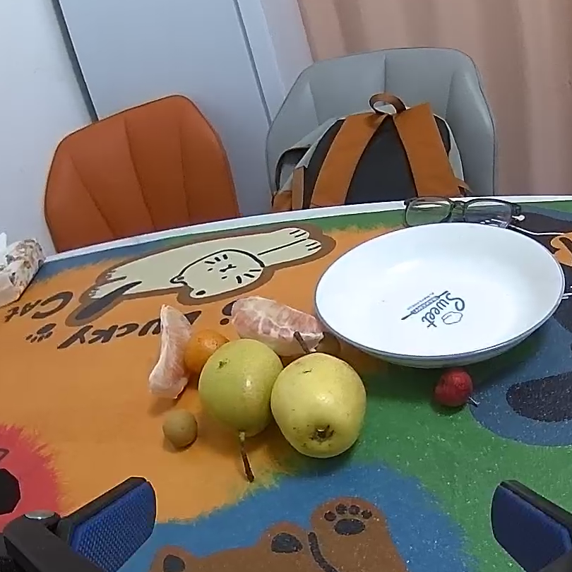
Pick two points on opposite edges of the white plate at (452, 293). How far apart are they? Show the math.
Physical size ≈ 20.1 cm
Edges: (316, 309), (563, 280)
Size in pixels = √((563 - 316)² + (309 - 280)²) = 249 px
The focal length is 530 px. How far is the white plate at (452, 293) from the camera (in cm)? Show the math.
Depth = focal length × physical size / size in pixels = 530 × 20.1 / 249 = 42.8 cm
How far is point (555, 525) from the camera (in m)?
0.095
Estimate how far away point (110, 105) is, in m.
1.226
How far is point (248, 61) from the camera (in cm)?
112.3
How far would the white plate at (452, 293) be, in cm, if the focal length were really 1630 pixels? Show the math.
Depth = focal length × physical size / size in pixels = 1630 × 20.1 / 249 = 131.6 cm
